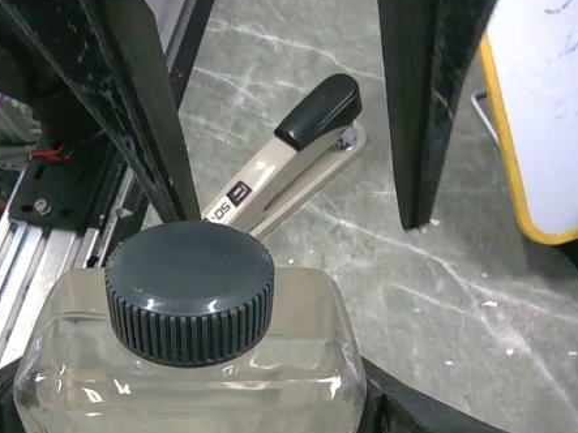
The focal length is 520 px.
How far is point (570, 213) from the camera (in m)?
0.300
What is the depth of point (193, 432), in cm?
10.1
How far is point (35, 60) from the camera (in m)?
0.326
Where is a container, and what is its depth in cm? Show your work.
Location: (191, 390)
Endpoints: (20, 415), (359, 415)
Apparent size = 359 - 20 = 339 px
Real size: about 6.8 cm
Depth = focal length * real size / apparent size = 520 * 6.8 / 339 = 10.4 cm
